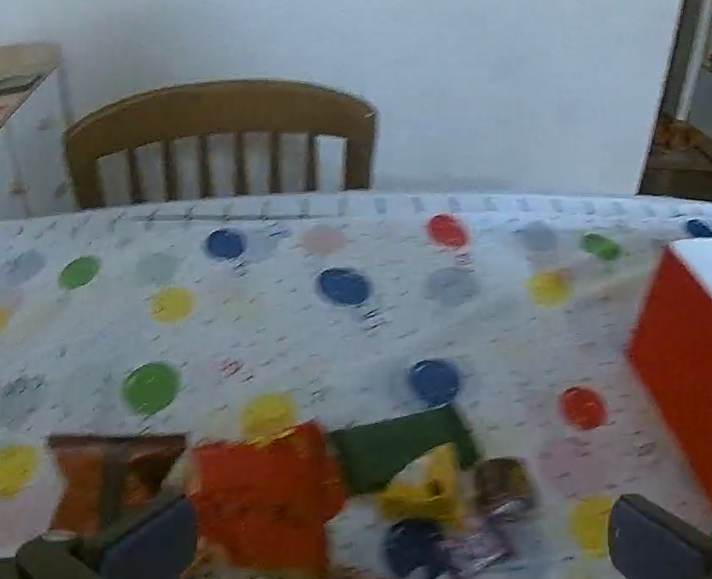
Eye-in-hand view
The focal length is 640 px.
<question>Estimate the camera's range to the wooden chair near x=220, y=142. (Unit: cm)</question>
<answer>90.9 centimetres.</answer>
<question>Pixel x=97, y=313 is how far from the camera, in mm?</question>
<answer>492 millimetres.</answer>
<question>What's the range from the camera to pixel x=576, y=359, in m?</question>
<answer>0.455 metres.</answer>
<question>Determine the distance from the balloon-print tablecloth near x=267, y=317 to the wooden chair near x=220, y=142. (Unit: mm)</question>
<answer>501 millimetres.</answer>
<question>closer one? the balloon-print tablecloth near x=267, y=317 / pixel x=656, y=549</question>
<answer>Pixel x=656, y=549.</answer>
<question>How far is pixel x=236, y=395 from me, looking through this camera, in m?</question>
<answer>0.423 metres.</answer>
